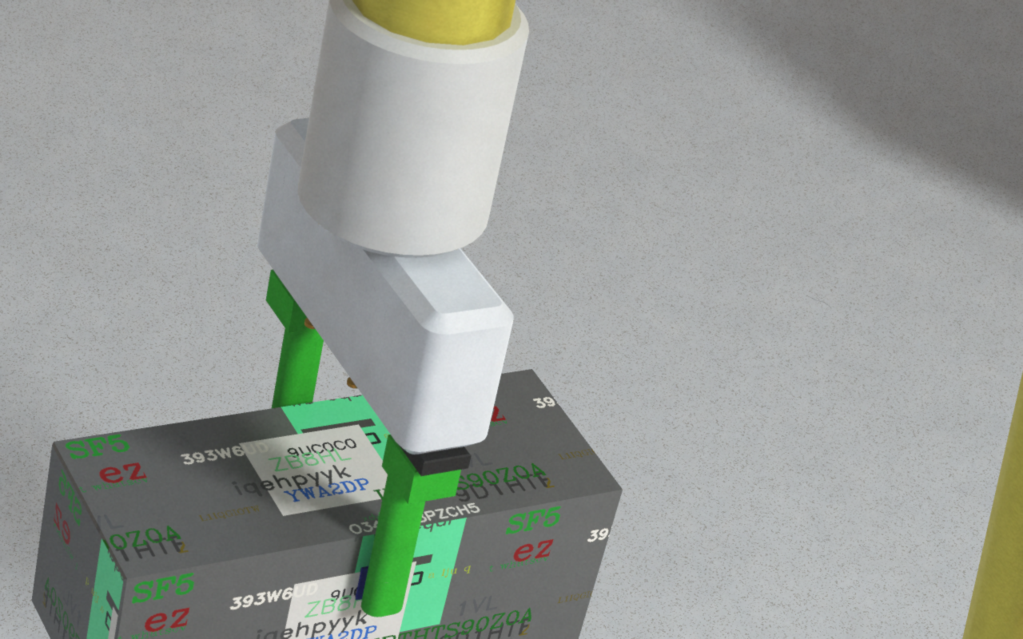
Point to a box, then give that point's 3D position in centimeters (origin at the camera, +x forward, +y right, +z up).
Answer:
(308,525), at (86.9, -6.7, -6.8)

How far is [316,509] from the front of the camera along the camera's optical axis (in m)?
0.877

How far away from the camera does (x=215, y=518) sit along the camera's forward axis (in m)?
0.863

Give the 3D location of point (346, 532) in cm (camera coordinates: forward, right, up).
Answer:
(87.1, -5.4, -7.0)

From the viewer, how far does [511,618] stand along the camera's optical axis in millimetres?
934

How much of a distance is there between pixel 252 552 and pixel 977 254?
1011 millimetres

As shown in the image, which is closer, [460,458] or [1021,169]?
[460,458]

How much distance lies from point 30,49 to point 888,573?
70.3 centimetres

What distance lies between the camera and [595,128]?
1.829 meters

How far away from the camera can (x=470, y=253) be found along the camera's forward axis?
65.74 inches

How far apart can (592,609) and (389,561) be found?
54.6 centimetres

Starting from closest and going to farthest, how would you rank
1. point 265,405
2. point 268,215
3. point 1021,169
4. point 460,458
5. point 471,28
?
point 471,28 < point 460,458 < point 268,215 < point 265,405 < point 1021,169

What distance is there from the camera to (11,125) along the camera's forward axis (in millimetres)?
1704

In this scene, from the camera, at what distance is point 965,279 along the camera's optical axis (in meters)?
1.746

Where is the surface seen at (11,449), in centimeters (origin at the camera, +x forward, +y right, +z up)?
(143.0, -27.1, -7.0)

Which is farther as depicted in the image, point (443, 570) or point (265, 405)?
point (265, 405)

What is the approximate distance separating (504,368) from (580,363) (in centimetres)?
4.9

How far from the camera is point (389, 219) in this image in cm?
80.8
